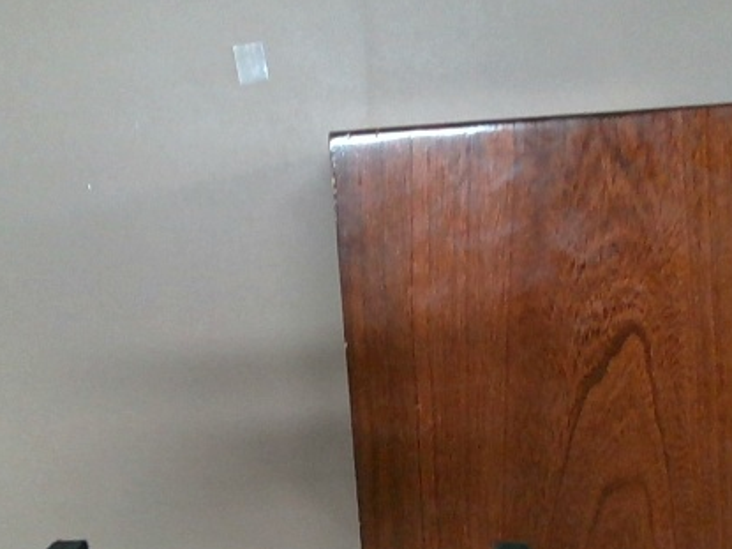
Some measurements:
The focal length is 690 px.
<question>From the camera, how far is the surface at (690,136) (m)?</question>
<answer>0.367 m or so.</answer>
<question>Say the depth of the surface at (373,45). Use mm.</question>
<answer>It's 554 mm away.</answer>
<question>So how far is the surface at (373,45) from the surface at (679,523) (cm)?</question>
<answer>The distance is about 40.3 cm.</answer>
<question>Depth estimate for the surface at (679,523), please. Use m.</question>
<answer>Close to 0.394 m.</answer>
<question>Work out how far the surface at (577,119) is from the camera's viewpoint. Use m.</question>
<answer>0.363 m from the camera.</answer>
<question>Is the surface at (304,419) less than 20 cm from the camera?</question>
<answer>No</answer>
